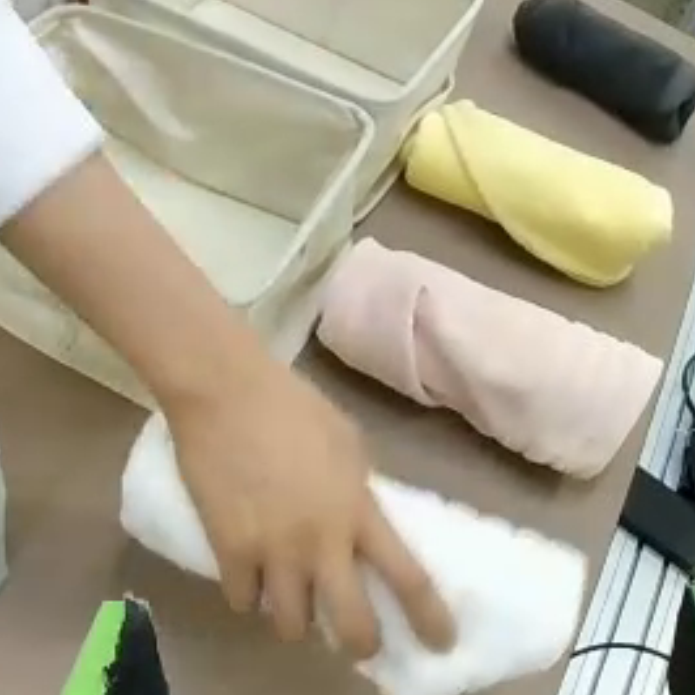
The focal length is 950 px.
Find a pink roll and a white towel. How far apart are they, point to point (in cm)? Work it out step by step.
Pink roll: at (542, 382), depth ≈ 63.7 cm
White towel: at (513, 583), depth ≈ 48.2 cm
Offset across the image ≈ 10.9 cm
Depth offset = 63.7 − 48.2 = 15.5 cm
Total distance = √(offset across the image² + depth offset²) = √(10.9² + 15.5²) = 18.9 cm
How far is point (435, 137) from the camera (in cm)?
76.1
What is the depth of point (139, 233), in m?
0.45
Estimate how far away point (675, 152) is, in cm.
95.4
